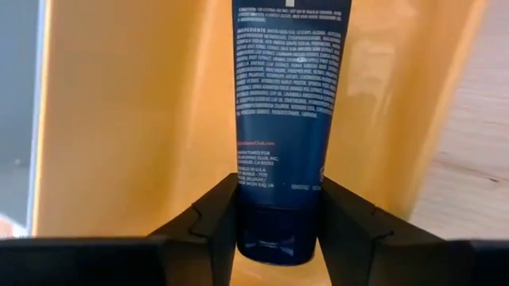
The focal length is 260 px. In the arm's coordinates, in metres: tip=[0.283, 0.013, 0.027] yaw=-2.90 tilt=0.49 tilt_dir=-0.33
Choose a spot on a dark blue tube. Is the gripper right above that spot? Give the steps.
Dark blue tube: at (282, 112)
Going straight down, the gripper lands at: (277, 186)
Gap right in the image ≈ 0.011 m
Gap up in the image ≈ 0.030 m
Image right, in the arm's axes = (cos(yaw), sin(yaw)) = (cos(-2.90), sin(-2.90)) = (-0.971, -0.239)
Image up, in the arm's axes = (-sin(yaw), cos(yaw)) = (0.239, -0.971)
Move = gap right * image right + gap up * image up = 0.011 * (-0.971, -0.239) + 0.030 * (0.239, -0.971) = (-0.004, -0.032) m
New position = tip + move = (0.283, 0.013) + (-0.004, -0.032) = (0.279, -0.019) m
Length of the move = sqrt((-0.004)^2 + (-0.032)^2) = 0.032 m
Lined up (within 0.02 m)? 0.032 >= 0.02, so no
